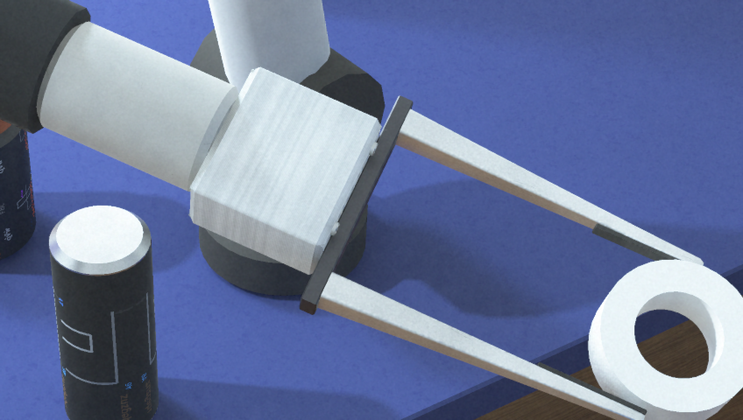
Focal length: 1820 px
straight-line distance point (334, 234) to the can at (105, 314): 348 millimeters.
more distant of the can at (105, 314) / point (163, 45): Point (163, 45).
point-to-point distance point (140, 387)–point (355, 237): 179 millimeters.
